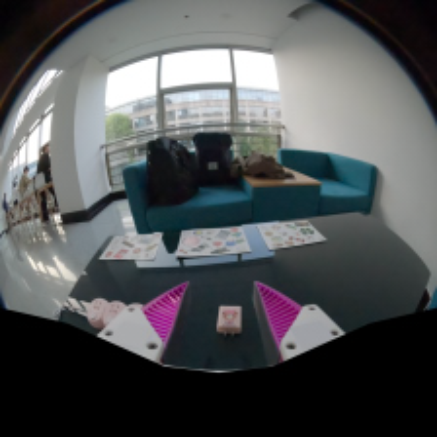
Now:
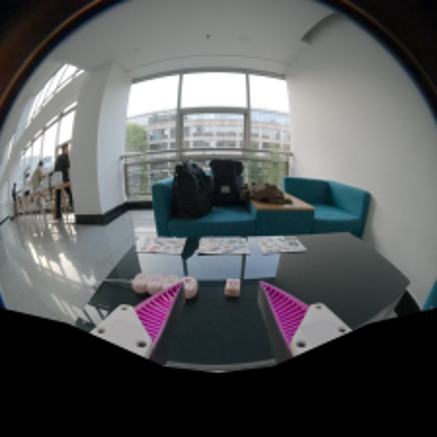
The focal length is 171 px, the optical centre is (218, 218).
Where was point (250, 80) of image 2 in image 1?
[234, 56]
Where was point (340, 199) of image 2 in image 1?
[344, 173]
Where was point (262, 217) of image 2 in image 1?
[259, 196]
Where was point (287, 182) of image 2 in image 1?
[284, 155]
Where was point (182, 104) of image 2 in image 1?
[162, 84]
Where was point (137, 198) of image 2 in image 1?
[122, 186]
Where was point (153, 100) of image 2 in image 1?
[131, 84]
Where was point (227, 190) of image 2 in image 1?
[214, 166]
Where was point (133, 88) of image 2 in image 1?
[110, 77]
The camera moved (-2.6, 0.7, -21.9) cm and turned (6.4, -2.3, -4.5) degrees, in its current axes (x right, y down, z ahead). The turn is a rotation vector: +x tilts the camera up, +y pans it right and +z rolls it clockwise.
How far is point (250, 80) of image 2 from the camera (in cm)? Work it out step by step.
Match in image 1: (234, 56)
Lens distortion: too large to triangulate
Depth: about 244.1 cm
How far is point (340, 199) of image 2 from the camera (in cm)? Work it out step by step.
Match in image 1: (344, 173)
Lens distortion: too large to triangulate
Depth: about 142.7 cm
